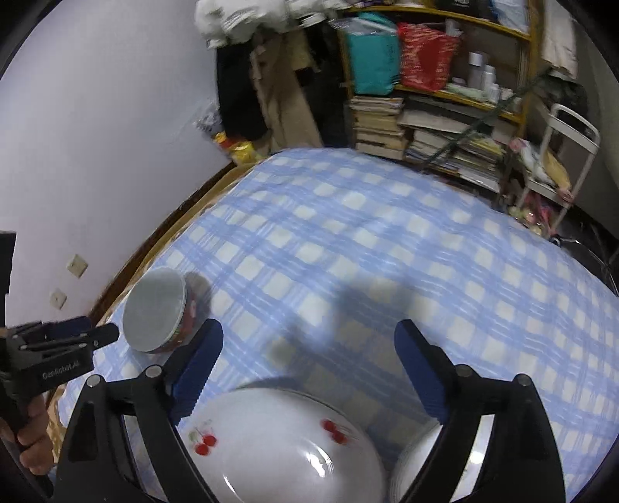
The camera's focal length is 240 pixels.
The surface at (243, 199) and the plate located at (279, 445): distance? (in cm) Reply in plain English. Straight-line distance, the surface at (243, 199) to the plate located at (279, 445): 36.6 cm.
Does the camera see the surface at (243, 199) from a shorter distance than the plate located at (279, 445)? No
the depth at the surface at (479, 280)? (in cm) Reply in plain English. Seen from the camera, the surface at (479, 280) lies at a depth of 22.8 cm.
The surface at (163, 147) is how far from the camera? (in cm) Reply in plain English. The range from the camera to the surface at (163, 147) is 83.6 cm.
